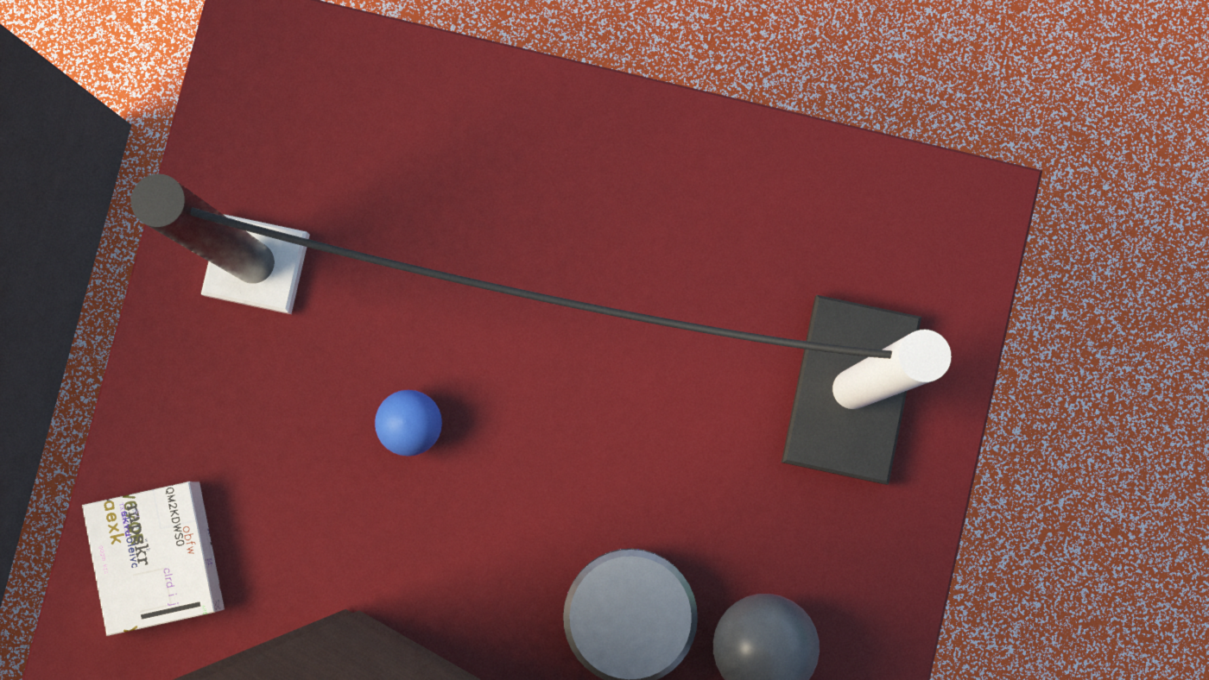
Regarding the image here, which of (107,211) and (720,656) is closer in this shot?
(720,656)

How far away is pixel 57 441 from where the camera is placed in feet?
6.42

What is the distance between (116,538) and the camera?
1.09 metres

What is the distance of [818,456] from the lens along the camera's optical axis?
1.11m

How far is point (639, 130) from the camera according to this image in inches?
44.94

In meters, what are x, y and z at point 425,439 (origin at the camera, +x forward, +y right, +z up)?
(1.089, -0.114, -0.064)

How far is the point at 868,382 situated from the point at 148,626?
1.636 feet

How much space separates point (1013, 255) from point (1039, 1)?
0.96m

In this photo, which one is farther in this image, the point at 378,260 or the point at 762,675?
the point at 762,675

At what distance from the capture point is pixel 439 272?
0.95 meters

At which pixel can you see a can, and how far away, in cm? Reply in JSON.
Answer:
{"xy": [630, 615], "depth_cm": 107.7}

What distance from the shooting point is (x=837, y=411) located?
3.636ft

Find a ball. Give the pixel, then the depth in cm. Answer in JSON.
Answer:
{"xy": [408, 423], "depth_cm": 108.2}

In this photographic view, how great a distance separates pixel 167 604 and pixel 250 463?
104 mm

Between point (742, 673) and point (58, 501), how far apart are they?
1.15 meters

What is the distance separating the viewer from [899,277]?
3.711 ft

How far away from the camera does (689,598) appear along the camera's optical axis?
1079mm

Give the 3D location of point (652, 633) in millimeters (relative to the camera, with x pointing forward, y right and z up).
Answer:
(1076, 30, -185)

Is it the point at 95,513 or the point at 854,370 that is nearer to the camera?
the point at 854,370
